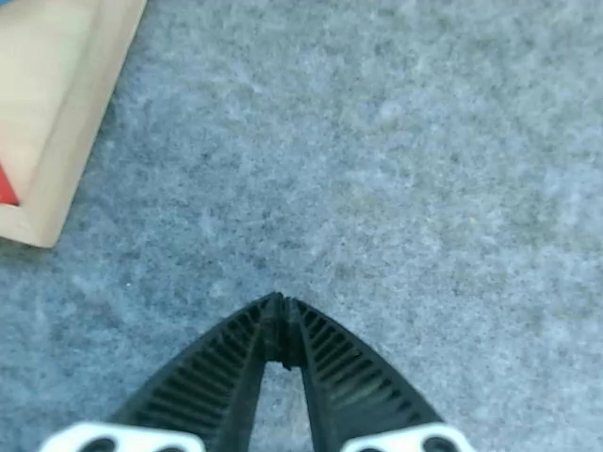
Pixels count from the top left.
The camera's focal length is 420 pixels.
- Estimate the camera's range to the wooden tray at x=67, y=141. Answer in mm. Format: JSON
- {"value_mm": 133}
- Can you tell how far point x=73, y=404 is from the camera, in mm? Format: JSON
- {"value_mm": 126}
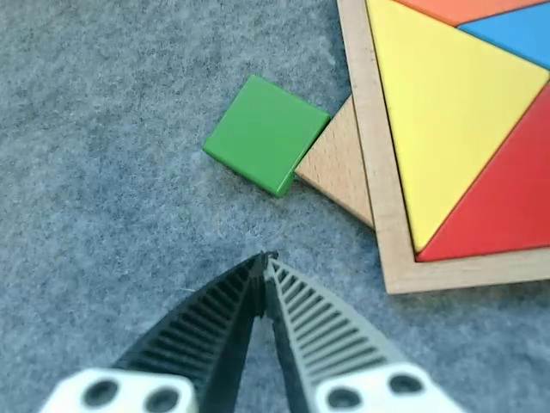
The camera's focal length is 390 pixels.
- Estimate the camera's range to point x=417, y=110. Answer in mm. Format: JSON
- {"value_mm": 127}
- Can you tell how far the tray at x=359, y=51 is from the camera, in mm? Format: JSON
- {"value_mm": 136}
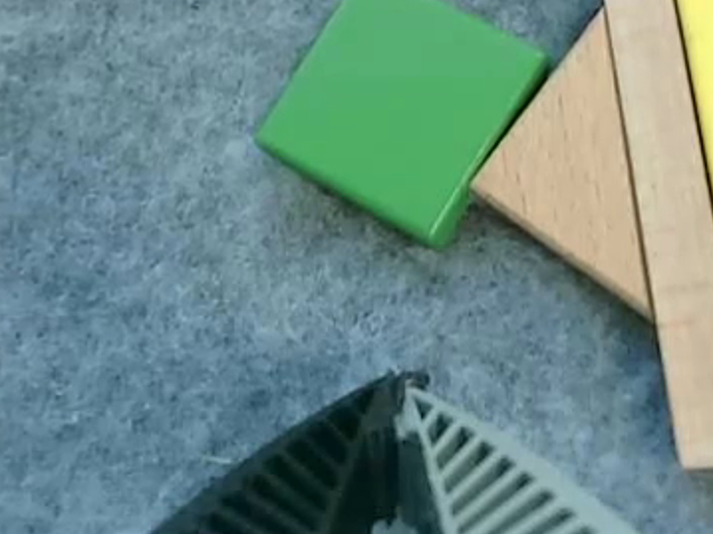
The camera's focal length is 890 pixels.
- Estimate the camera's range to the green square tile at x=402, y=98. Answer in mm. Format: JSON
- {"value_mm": 145}
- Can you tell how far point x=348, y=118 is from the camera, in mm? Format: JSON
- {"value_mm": 147}
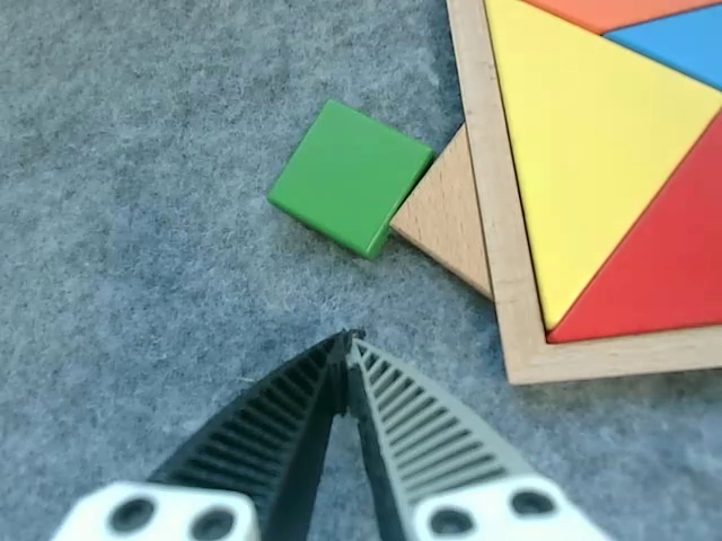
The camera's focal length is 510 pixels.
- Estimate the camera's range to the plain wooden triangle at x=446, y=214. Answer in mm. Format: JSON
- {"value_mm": 138}
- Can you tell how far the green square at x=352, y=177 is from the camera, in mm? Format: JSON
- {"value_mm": 145}
